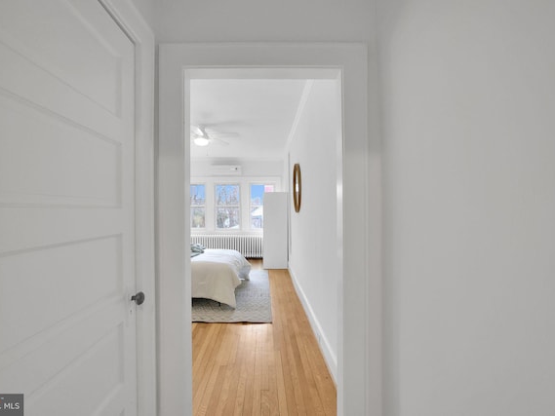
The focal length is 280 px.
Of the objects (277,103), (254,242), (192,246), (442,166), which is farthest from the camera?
(254,242)

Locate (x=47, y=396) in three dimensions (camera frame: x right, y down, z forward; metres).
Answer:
(-0.62, 0.50, 0.73)

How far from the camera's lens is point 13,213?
62 cm

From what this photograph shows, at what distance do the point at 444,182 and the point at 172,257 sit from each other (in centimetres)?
114

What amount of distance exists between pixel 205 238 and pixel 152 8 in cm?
572

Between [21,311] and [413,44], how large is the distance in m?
1.42

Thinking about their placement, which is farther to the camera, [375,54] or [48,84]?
[375,54]

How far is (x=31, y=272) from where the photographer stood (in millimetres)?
680

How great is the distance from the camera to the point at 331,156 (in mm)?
2150

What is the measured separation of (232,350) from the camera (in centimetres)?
242

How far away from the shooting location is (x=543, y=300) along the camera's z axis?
580 mm

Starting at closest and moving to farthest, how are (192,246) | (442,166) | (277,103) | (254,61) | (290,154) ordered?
(442,166), (254,61), (277,103), (192,246), (290,154)

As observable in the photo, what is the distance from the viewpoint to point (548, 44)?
0.56 meters

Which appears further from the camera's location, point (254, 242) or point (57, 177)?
point (254, 242)

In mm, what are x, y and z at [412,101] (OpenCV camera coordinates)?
(486, -385, 1038)

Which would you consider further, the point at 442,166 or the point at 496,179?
the point at 442,166

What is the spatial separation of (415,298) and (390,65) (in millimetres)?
941

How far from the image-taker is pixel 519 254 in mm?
637

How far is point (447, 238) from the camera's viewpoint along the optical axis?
34.0 inches

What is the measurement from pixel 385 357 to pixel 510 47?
4.02 feet

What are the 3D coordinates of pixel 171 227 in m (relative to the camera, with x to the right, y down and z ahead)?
(-0.50, 0.09, 1.31)

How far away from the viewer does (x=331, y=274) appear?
215cm

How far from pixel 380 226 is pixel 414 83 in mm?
615
